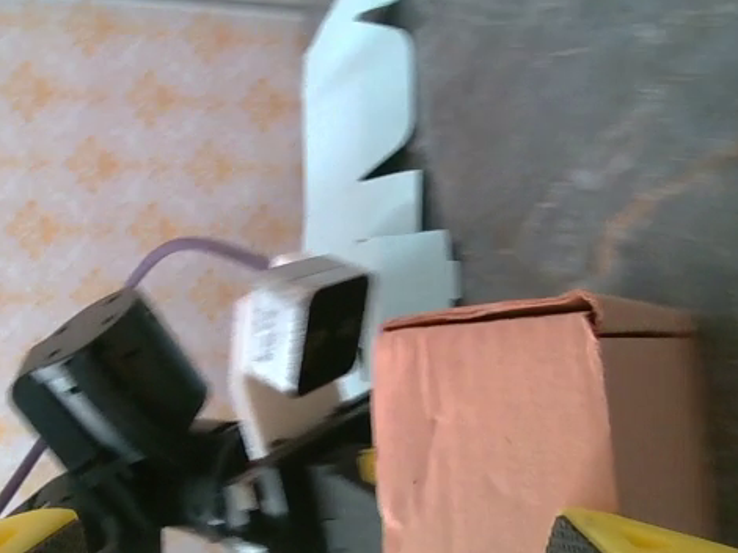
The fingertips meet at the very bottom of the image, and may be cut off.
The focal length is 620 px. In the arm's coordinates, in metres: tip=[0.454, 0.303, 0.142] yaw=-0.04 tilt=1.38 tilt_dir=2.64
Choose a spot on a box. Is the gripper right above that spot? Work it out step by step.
Box: pixel (522, 412)
Going straight down, the gripper lands at: (540, 517)
Error right in the picture ≈ -0.005 m
Error up in the picture ≈ 0.017 m
Picture right, in the arm's axes = (cos(yaw), sin(yaw)) = (cos(-0.04), sin(-0.04)) = (0.999, -0.040)
Picture up, in the arm's axes = (-sin(yaw), cos(yaw)) = (0.040, 0.999)
Move = error right · picture right + error up · picture up = -0.005 · (0.999, -0.040) + 0.017 · (0.040, 0.999) = (-0.004, 0.017) m
Target = tip + move = (0.454, 0.303) + (-0.004, 0.017) = (0.450, 0.320) m
Length of the move = √((-0.004)² + 0.017²) = 0.017 m
Lined up (within 0.02 m)? 0.017 < 0.02, so yes
